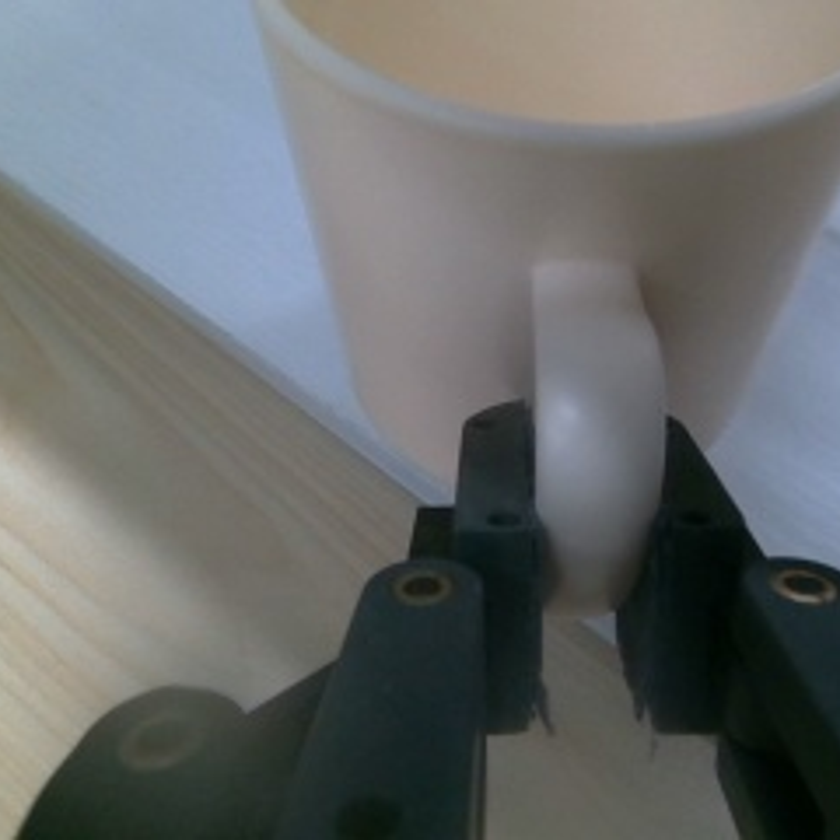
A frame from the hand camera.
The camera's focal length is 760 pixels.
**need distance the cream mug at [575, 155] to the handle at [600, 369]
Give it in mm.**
20

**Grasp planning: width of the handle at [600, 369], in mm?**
12

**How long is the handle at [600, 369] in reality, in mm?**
38

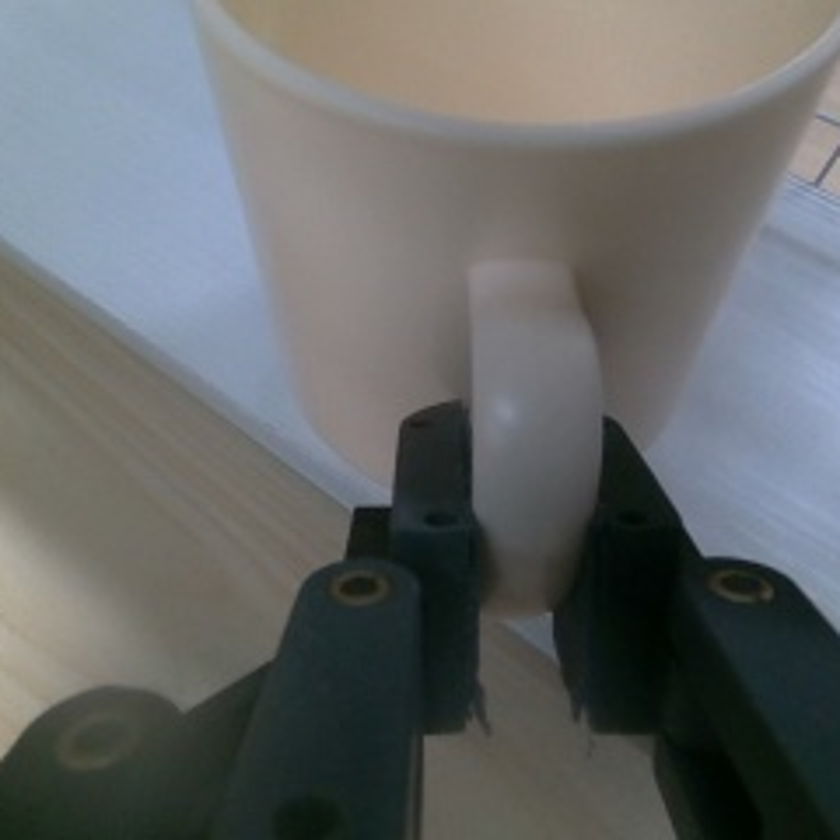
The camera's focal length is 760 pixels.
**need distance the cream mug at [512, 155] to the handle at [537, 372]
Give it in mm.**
20

